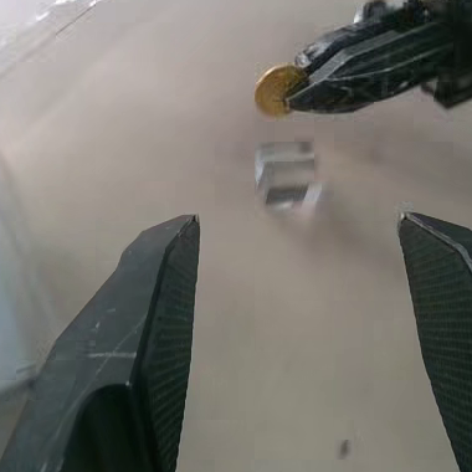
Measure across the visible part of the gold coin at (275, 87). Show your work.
Actual span ≈ 1.6 cm
Edge pixels: (258, 79), (288, 94)
Span in pixels = √((288 - 258)² + (94 - 79)²) = 34 px
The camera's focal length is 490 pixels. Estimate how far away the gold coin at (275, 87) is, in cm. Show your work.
Distance = focal length · actual span / span in pixels = 490 · 1.6 / 34 = 23.1 cm
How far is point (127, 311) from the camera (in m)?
0.066
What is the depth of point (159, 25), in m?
0.296
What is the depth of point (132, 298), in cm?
6.8
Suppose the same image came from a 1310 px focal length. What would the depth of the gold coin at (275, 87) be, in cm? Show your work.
Distance = focal length · actual span / span in pixels = 1310 · 1.6 / 34 = 61.6 cm
